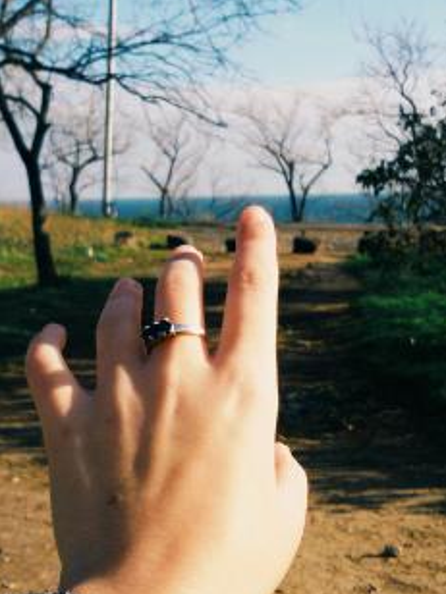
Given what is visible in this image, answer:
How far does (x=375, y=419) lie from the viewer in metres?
7.97

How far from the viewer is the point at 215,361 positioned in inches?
35.7

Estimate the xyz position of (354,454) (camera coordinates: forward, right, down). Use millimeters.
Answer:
(7031, 920, 1101)

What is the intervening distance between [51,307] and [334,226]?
69.3 ft

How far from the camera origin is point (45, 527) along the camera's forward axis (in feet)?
18.6

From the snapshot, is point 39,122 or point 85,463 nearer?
point 85,463

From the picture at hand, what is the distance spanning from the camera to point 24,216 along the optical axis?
27.8 metres

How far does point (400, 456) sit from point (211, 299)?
8614mm

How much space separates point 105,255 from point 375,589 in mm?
19380

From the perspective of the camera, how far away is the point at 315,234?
30.4 m

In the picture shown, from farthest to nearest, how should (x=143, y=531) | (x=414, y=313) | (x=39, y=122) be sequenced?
1. (x=39, y=122)
2. (x=414, y=313)
3. (x=143, y=531)

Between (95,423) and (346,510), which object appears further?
(346,510)

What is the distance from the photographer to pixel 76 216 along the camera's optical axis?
103 feet

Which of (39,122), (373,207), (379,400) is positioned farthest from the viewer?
(39,122)

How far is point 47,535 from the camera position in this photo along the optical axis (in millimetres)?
5522

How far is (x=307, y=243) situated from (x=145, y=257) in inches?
161

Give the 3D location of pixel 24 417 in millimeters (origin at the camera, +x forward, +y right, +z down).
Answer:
(8325, -1659, 1004)

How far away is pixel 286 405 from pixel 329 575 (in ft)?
11.9

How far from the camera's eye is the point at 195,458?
0.85 metres

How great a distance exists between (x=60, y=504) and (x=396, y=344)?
9864 millimetres

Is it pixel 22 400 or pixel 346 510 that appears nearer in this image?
pixel 346 510

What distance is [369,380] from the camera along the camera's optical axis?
9.30 m

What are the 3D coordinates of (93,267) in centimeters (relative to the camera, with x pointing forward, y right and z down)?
(2187, -285, -66)
